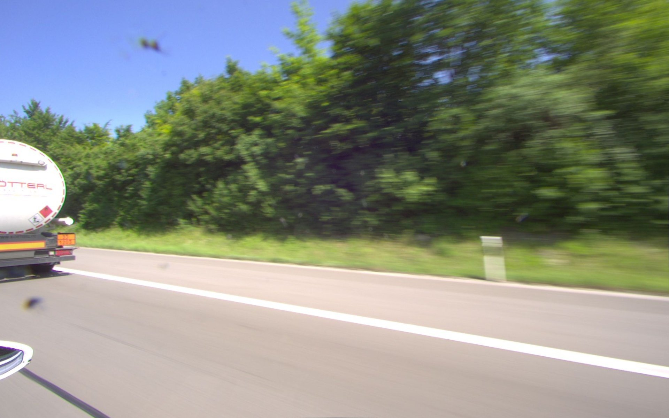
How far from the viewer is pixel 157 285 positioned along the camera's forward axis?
26.1 ft

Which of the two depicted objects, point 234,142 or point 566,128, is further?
point 234,142

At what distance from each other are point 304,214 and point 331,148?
3.35 m

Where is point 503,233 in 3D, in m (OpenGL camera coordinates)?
(5.93, -0.60, -12.01)

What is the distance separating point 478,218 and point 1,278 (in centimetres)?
1446

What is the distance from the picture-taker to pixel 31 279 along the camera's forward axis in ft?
27.8

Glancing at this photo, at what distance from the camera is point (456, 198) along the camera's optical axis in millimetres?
13517

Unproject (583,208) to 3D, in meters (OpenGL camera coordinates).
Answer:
(7.43, 0.20, -10.22)

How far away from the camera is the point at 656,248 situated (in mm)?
9555

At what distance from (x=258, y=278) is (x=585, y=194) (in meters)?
10.4

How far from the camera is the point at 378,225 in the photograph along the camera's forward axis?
14.1 meters

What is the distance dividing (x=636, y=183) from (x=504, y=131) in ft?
12.9

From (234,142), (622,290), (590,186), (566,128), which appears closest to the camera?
(622,290)

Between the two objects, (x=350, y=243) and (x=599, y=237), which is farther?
(x=350, y=243)

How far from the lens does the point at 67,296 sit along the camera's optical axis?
685 cm

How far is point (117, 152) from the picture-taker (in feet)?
82.4

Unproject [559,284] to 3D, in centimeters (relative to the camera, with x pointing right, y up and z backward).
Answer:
(509, -150, -776)

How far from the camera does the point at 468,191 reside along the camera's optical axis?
498 inches

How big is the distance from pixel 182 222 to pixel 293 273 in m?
14.1

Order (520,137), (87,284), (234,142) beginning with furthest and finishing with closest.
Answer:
(234,142), (520,137), (87,284)

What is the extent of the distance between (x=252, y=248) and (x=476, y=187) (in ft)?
33.2

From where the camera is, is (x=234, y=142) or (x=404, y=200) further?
(x=234, y=142)

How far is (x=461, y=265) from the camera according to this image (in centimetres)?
1085
